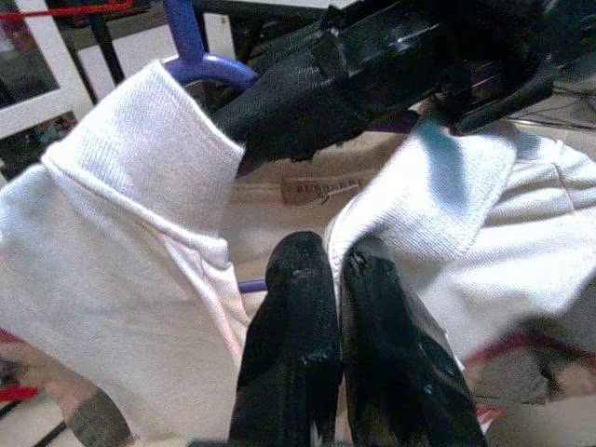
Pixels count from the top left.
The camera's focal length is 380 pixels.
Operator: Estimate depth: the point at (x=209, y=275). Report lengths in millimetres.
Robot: 135mm
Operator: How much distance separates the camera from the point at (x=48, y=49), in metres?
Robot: 0.951m
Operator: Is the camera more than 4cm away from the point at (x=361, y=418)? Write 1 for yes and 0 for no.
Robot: 1
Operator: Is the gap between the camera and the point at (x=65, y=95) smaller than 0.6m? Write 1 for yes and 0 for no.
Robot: 0
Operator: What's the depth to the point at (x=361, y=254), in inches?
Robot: 3.1in
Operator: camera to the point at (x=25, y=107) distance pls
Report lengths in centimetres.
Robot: 95.1cm
